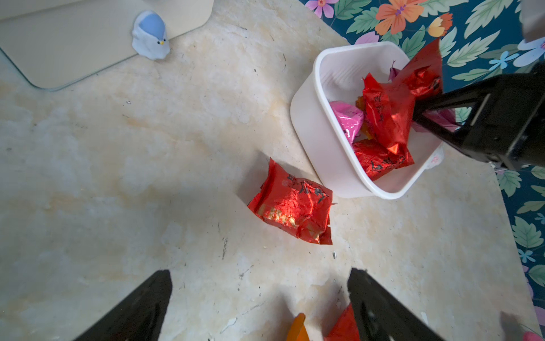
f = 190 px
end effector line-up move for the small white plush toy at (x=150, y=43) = 0.093 meters to the left; 0.105 meters up
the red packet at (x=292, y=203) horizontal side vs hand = Right
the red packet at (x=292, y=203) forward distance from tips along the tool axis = 0.079 meters
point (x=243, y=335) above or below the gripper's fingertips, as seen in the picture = Below
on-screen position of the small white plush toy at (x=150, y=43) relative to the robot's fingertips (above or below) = Above
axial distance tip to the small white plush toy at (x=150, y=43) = 0.119 meters
